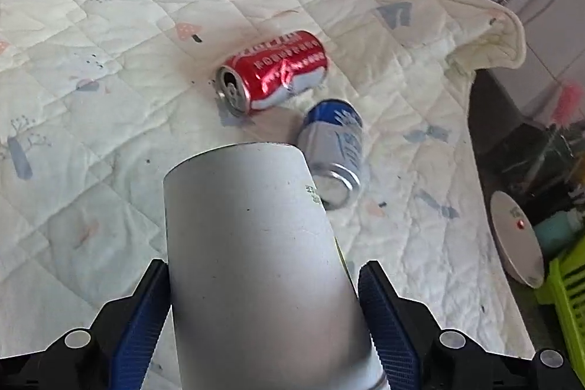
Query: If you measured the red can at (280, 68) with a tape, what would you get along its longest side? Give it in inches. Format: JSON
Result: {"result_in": 4.7}
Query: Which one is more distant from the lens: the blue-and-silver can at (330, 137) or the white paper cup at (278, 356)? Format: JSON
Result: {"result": "blue-and-silver can"}
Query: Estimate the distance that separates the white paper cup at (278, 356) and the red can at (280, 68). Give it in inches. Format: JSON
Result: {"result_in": 11.5}
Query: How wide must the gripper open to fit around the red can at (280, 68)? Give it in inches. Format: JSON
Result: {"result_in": 2.5}
